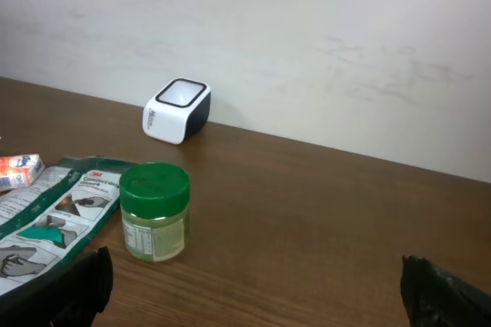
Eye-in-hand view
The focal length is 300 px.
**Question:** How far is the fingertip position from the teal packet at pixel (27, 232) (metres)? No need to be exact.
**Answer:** That's about 0.30 m.

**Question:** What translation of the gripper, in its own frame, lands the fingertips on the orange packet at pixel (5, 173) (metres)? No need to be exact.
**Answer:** It's 0.30 m left, 0.09 m down and 0.24 m forward.

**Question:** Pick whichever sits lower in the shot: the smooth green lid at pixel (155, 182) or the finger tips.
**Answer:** In the shot, the finger tips appear lower than the smooth green lid at pixel (155, 182).

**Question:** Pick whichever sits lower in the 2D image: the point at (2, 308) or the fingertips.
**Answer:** The point at (2, 308) is lower in the 2D image.

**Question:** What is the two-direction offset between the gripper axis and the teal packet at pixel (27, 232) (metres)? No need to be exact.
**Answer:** Aligning the claw with the teal packet at pixel (27, 232) in the gripper's frame takes 0.22 m left and 0.11 m down.

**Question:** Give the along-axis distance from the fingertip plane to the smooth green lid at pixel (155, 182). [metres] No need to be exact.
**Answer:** Estimated 0.18 m.

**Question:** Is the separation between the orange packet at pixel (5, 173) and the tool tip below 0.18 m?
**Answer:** No.

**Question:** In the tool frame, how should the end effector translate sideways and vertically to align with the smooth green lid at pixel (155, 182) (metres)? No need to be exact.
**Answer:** You'd move 0.09 m left and 0.06 m down.

